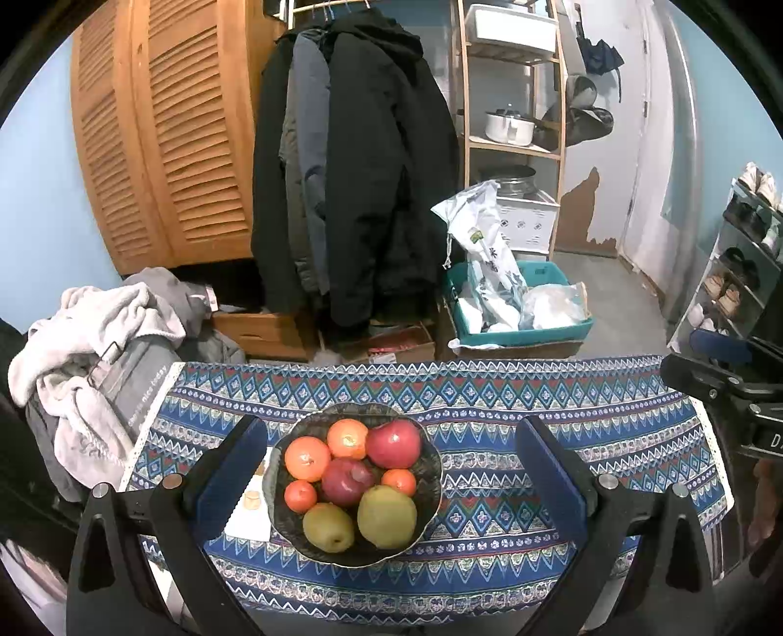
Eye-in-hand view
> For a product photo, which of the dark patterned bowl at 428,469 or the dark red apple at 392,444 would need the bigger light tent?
The dark patterned bowl.
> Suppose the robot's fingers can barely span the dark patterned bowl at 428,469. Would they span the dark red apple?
Yes.
